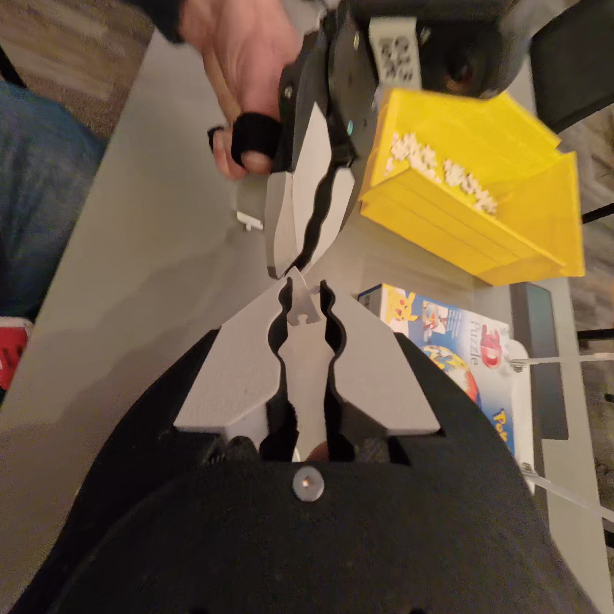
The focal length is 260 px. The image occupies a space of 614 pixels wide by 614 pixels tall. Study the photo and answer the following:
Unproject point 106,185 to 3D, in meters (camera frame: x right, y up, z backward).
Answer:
(-0.183, 0.111, -0.234)

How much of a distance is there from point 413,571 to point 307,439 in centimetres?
23.8

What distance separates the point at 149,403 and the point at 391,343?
0.247ft

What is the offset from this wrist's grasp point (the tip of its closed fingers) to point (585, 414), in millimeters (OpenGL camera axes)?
(482, -202, -294)

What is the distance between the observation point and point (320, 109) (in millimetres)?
140

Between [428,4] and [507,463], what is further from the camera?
[428,4]

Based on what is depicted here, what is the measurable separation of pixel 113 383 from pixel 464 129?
54.3 cm

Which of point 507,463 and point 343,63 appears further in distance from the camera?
point 343,63

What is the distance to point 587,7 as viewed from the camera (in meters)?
0.82

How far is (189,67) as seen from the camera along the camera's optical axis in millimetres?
290

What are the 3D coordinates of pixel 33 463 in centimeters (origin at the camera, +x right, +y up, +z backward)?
(-19.3, -11.1, -18.2)

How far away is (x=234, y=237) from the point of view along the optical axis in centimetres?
27.2

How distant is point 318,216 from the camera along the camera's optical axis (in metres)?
0.17

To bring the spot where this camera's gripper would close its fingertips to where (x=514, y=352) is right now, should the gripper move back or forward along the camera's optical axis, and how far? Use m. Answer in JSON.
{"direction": "forward", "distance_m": 0.248}

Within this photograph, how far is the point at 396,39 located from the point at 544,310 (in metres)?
0.52

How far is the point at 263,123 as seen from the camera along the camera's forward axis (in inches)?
5.54

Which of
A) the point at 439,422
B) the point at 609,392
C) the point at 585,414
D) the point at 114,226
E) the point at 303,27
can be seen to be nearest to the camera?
the point at 439,422

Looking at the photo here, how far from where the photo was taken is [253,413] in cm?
6.7

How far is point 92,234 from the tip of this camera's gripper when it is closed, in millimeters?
205

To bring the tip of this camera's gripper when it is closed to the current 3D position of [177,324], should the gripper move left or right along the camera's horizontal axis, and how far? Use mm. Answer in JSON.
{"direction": "left", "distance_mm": 118}

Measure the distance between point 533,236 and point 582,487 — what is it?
40.1cm

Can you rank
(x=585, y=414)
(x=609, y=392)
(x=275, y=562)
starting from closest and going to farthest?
(x=275, y=562) → (x=585, y=414) → (x=609, y=392)

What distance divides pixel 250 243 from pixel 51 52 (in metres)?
1.29

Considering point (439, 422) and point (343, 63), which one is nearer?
point (439, 422)

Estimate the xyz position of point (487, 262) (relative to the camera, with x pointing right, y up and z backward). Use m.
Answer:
(0.252, 0.062, -0.359)

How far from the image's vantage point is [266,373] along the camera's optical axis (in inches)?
3.07

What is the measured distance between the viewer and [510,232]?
0.29 metres
